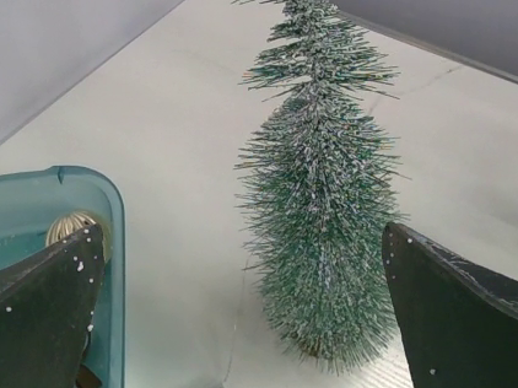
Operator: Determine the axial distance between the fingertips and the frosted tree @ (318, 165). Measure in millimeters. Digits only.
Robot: 105
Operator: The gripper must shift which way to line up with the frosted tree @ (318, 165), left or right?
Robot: right
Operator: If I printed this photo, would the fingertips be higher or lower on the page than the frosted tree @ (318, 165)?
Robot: lower
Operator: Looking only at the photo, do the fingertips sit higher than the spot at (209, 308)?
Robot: yes
